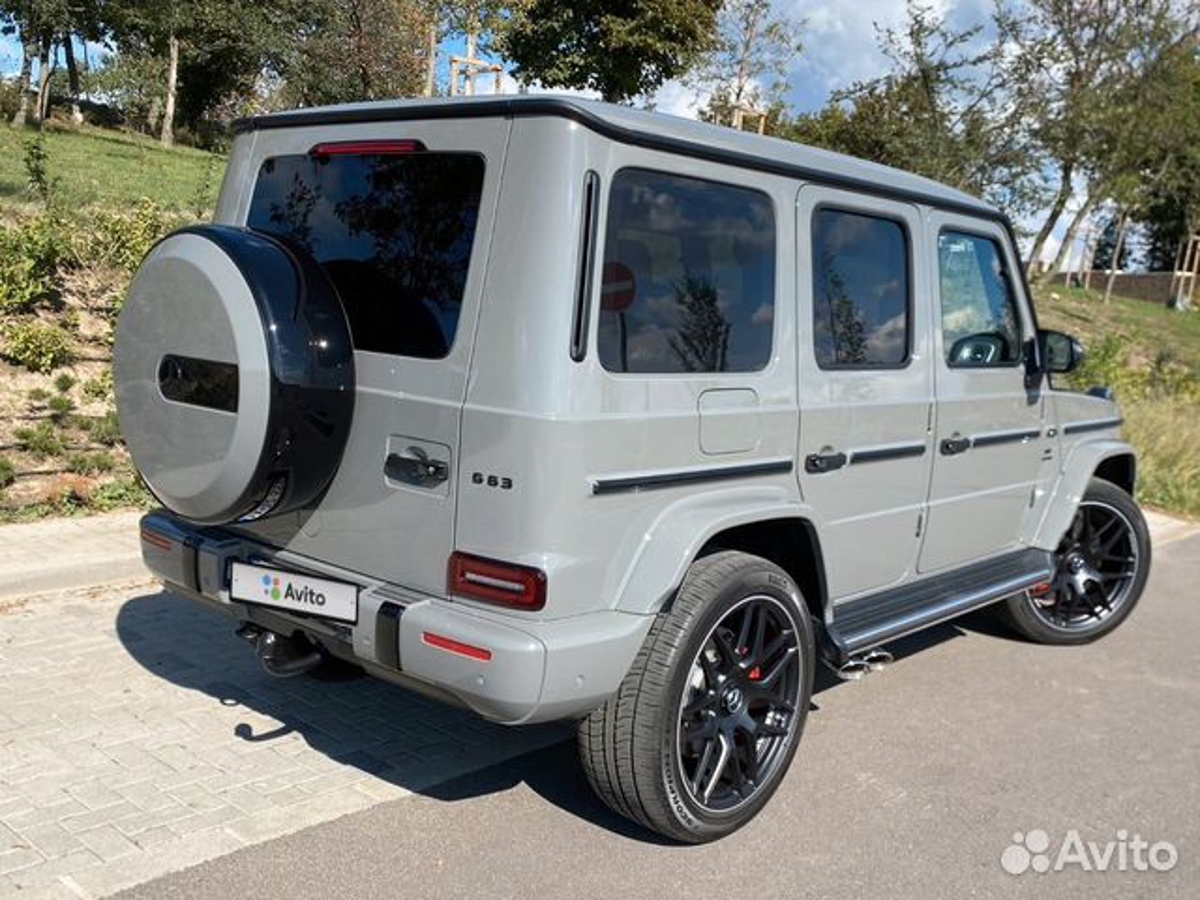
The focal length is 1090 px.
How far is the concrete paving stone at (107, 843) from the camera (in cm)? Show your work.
Edge pixels: (87, 859), (137, 838)
Actual size: about 15.2 cm
Size in pixels = sqrt((137 - 87)^2 + (859 - 838)^2) = 54 px
Depth = focal length * actual size / size in pixels = 1090 * 15.2 / 54 = 306.8 cm
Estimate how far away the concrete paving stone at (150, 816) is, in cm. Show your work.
Edge pixels: (116, 822), (193, 816)
Actual size: about 22.8 cm
Size in pixels = sqrt((193 - 116)^2 + (822 - 816)^2) = 77 px
Depth = focal length * actual size / size in pixels = 1090 * 22.8 / 77 = 322.8 cm
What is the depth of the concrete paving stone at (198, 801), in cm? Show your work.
Edge pixels: (171, 796), (220, 796)
Actual size: about 15.3 cm
Size in pixels = 220 - 171 = 49 px
Depth = focal length * actual size / size in pixels = 1090 * 15.3 / 49 = 340.3 cm
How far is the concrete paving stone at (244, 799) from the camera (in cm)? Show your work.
Edge pixels: (224, 800), (270, 792)
Actual size: about 14.5 cm
Size in pixels = sqrt((270 - 224)^2 + (800 - 792)^2) = 47 px
Depth = focal length * actual size / size in pixels = 1090 * 14.5 / 47 = 336.3 cm
